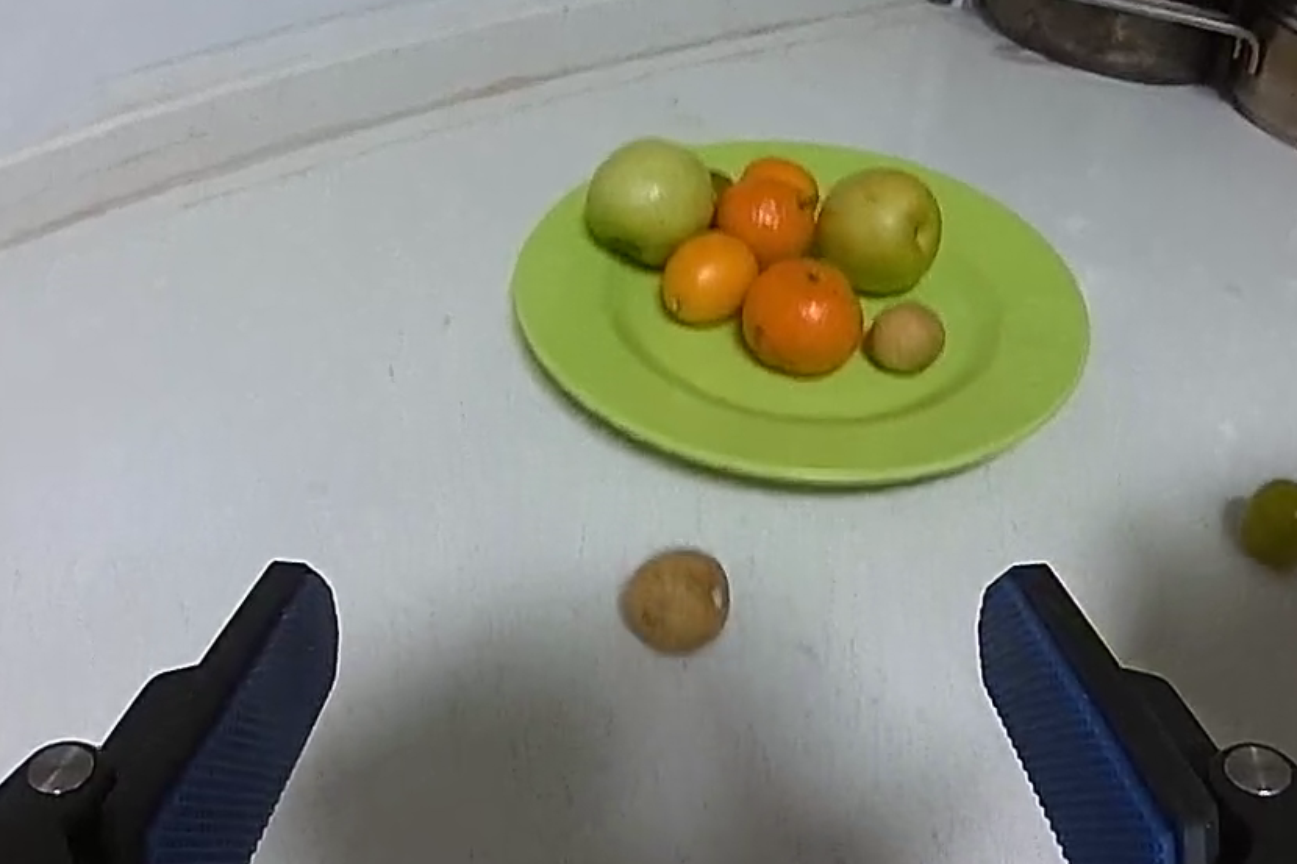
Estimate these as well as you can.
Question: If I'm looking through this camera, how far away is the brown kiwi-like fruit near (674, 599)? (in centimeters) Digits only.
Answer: 23.9

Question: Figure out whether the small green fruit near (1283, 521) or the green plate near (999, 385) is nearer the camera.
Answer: small green fruit

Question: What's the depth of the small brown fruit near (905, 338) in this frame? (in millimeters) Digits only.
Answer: 329

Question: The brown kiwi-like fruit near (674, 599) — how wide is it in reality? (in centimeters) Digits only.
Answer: 3.0

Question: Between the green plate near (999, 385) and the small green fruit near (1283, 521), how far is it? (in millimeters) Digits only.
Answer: 112

